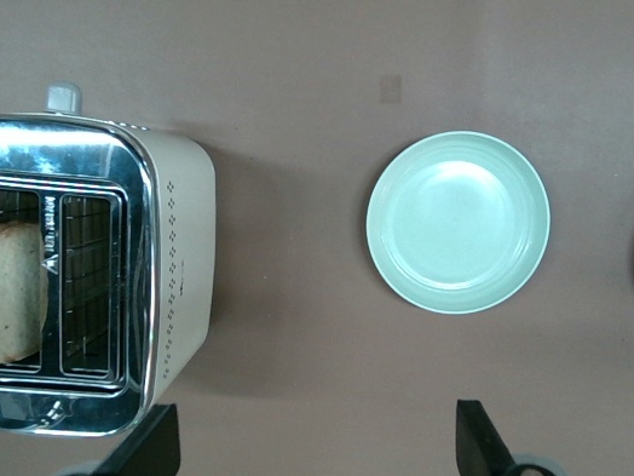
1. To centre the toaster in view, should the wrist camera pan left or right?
left
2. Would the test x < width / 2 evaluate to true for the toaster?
yes
